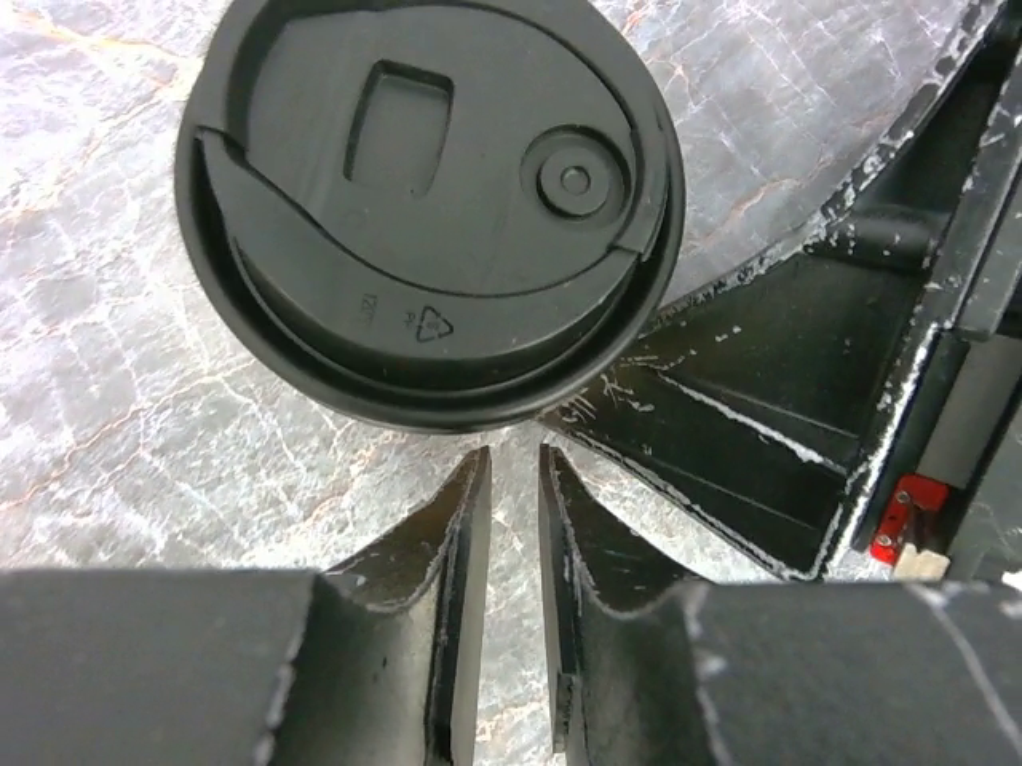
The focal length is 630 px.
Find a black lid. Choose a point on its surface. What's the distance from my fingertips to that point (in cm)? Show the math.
Where the fingertips would meet: pixel (513, 463), depth ~ 14.9 cm
Black lid: pixel (431, 195), depth ~ 9.5 cm
Ahead = object depth - fingertip depth = 9.5 - 14.9 = -5.4 cm
Right of the fingertips ~ -1.2 cm
Down from the fingertips ~ -4.7 cm
Total distance = sqrt(ahead**2 + right**2 + down**2) = sqrt((-5.4)**2 + (-1.2)**2 + (-4.7)**2) = 7.3 cm
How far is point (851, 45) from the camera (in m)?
0.233
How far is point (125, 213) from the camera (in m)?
0.189
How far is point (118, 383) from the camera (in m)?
0.183
